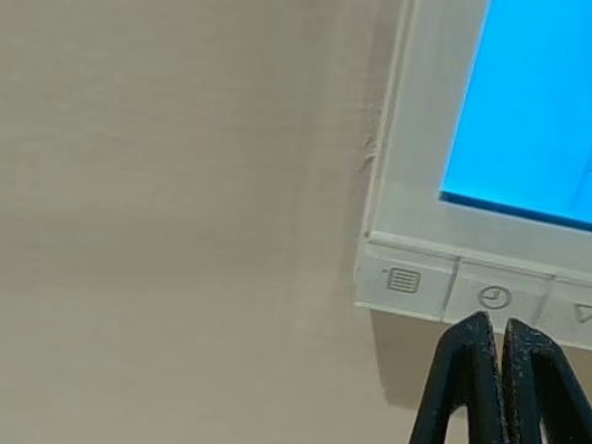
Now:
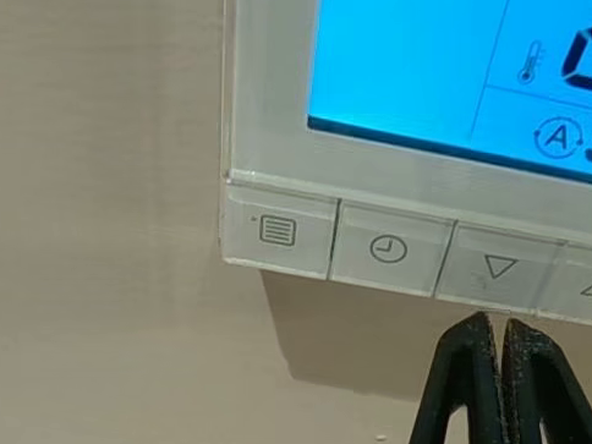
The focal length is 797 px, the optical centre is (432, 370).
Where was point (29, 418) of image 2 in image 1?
[149, 432]
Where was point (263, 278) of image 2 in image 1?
[373, 316]
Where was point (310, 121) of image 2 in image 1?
[442, 195]
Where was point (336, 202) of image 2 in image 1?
[456, 259]
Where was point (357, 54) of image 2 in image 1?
[486, 144]
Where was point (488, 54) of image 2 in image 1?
out of view
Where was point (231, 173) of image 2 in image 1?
[371, 233]
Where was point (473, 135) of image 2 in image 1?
[574, 208]
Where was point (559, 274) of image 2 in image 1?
out of view
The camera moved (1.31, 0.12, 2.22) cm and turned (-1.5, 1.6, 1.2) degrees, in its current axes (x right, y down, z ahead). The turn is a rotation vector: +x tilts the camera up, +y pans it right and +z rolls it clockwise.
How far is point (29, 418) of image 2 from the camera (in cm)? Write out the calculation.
In image 1: (149, 432)
Lens distortion: small
Corrected for the turn = (149, 432) rotated by (1.5, -1.6, -1.2) degrees = (125, 418)
Disparity in x = 125 - 29 = 96 px
Pixels from centre = 125 - 432 = -307 px
Depth = (focal length * move right - pixels from centre * move ahead) / disparity = (797 * 1.31 - (-307) * 2.22) / 96 = (1044.07 - (-681.54)) / 96 = 1725.61 / 96 = 18.0 cm
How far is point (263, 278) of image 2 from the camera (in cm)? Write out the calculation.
In image 1: (373, 316)
Lens distortion: small
Corrected for the turn = (373, 316) rotated by (1.5, -1.6, -1.2) degrees = (349, 296)
Disparity in x = 349 - 263 = 86 px
Pixels from centre = 349 - 432 = -83 px
Depth = (focal length * move right - pixels from centre * move ahead) / disparity = (797 * 1.31 - (-83) * 2.22) / 86 = (1044.07 - (-184.26)) / 86 = 1228.33 / 86 = 14.3 cm
